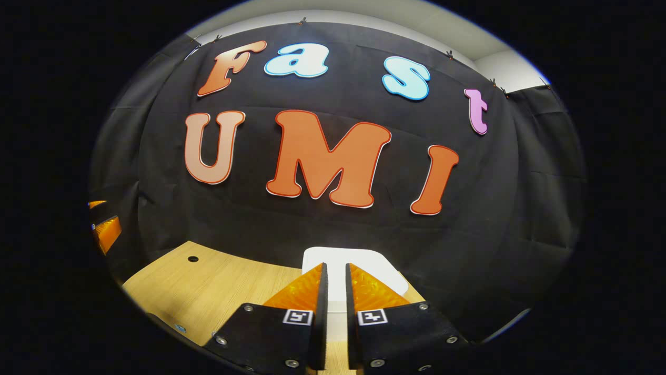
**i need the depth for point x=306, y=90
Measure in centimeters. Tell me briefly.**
Approximately 46.9 cm.

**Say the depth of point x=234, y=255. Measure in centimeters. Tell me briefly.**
Looks like 62.3 cm.

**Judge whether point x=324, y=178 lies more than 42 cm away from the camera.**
yes

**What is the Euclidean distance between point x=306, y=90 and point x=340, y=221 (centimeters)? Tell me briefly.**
Close to 52.9 cm.

